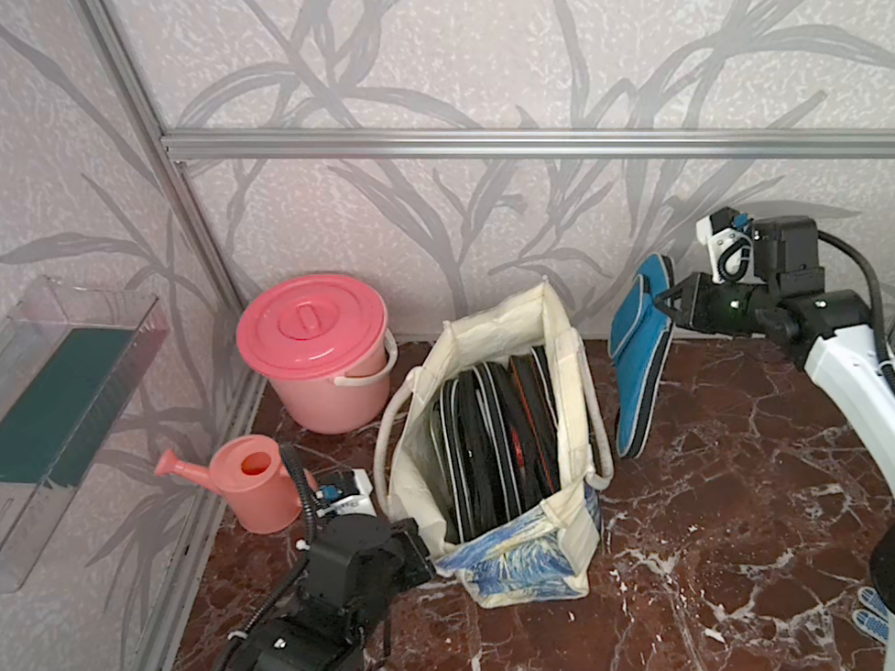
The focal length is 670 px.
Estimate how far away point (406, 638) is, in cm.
88.7
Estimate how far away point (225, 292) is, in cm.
114.2
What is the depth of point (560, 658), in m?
0.870
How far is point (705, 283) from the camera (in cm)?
77.9
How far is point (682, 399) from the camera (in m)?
1.152
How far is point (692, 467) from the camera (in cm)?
106.0
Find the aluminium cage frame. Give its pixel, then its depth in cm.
(242, 356), 96.7 cm
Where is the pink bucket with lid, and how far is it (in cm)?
(326, 346), 97.4 cm
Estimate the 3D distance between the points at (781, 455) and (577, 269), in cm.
45.8
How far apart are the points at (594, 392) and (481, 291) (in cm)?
37.7
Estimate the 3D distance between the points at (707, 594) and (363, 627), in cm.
50.3
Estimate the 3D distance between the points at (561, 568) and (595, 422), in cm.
21.0
